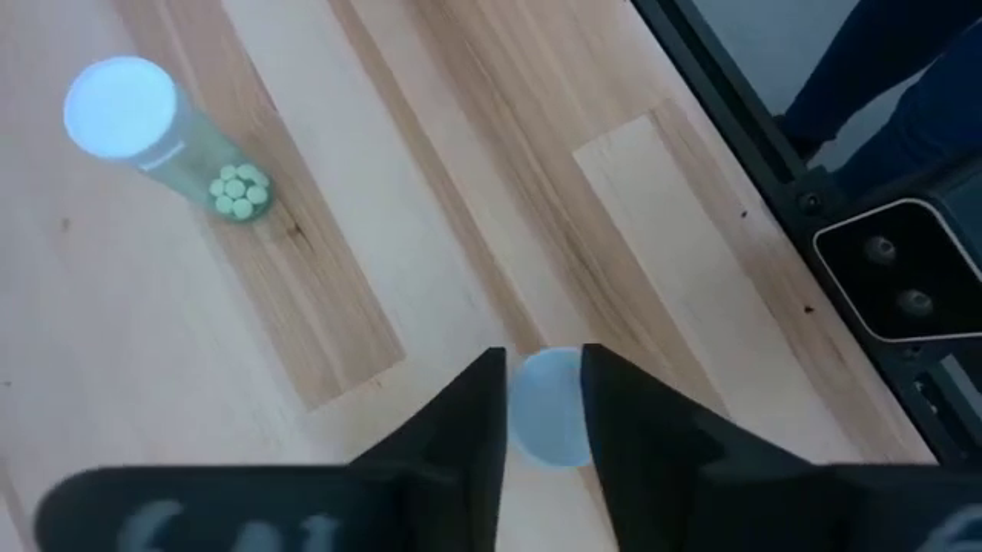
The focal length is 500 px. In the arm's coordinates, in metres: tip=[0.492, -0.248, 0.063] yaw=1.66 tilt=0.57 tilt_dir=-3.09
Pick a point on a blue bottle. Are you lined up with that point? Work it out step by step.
Blue bottle: pixel (548, 405)
Where the gripper would land: (541, 367)
Offset right in the image ≈ 0.000 m
Offset up in the image ≈ -0.008 m
Image right, in the arm's axes = (cos(yaw), sin(yaw)) = (cos(1.66), sin(1.66)) = (-0.089, 0.996)
Image up, in the arm's axes = (-sin(yaw), cos(yaw)) = (-0.996, -0.089)
Move = offset right × image right + offset up × image up = 0.000 × (-0.089, 0.996) + (-0.008) × (-0.996, -0.089) = (0.008, 0.001) m
New position = tip + move = (0.492, -0.248) + (0.008, 0.001) = (0.500, -0.247) m
Length of the move = √(0.008² + 0.001²) = 0.008 m
Lined up (within 0.02 m)? 0.008 < 0.02, so yes
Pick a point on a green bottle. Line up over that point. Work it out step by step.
Green bottle: pixel (146, 129)
Where the gripper would land: (541, 367)
Offset right in the image ≈ -0.094 m
Offset up in the image ≈ 0.056 m
Image right, in the arm's axes = (cos(yaw), sin(yaw)) = (cos(1.66), sin(1.66)) = (-0.089, 0.996)
Image up, in the arm's axes = (-sin(yaw), cos(yaw)) = (-0.996, -0.089)
Move = offset right × image right + offset up × image up = -0.094 × (-0.089, 0.996) + 0.056 × (-0.996, -0.089) = (-0.047, -0.099) m
New position = tip + move = (0.492, -0.248) + (-0.047, -0.099) = (0.445, -0.347) m
Length of the move = √((-0.047)² + (-0.099)²) = 0.110 m
Lined up already (within 0.02 m)? 0.110 ≥ 0.02, so no
